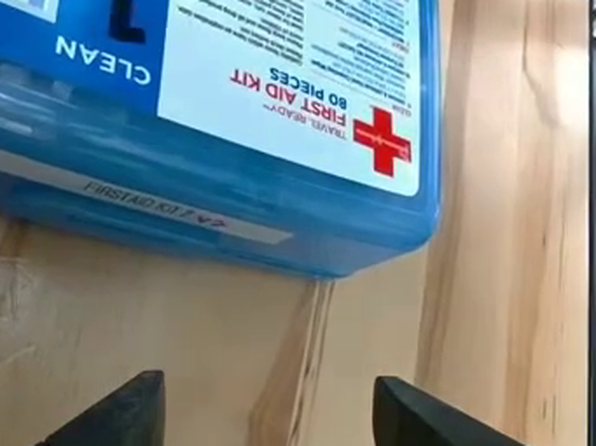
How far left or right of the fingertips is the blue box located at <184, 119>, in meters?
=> Left: 0.019 m
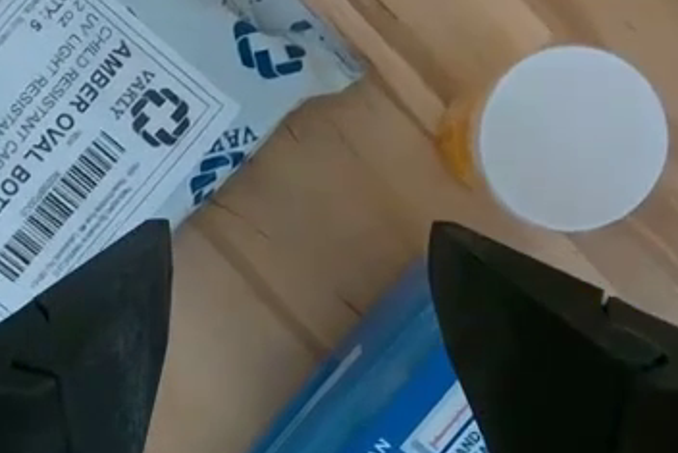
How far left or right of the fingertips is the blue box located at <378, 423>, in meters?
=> Right: 0.025 m
